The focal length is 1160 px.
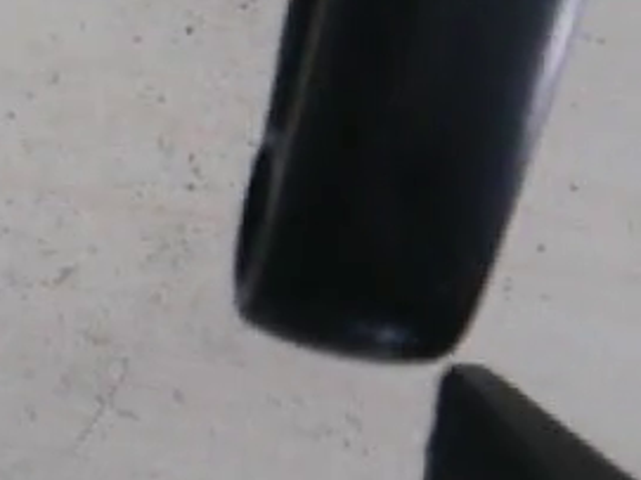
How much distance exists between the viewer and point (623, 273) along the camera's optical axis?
0.168 meters

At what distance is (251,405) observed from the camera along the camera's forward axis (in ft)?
0.546

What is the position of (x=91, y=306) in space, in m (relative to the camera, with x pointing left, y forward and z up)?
(0.032, 0.160, -0.009)

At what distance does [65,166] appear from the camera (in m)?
0.155

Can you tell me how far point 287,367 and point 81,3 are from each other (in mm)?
58

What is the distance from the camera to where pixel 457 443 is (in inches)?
4.56

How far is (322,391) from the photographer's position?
167 millimetres

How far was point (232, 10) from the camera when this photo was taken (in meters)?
0.152

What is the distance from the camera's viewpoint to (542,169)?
0.163 metres

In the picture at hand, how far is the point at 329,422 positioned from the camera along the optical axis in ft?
0.552

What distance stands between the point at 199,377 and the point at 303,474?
0.020 metres

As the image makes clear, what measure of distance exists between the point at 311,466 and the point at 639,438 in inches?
1.79

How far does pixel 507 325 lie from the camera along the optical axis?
6.61 inches

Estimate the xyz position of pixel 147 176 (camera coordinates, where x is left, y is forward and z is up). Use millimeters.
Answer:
(23, 156, 9)

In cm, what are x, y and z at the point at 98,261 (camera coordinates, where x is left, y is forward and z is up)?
(3.0, 15.8, -0.3)
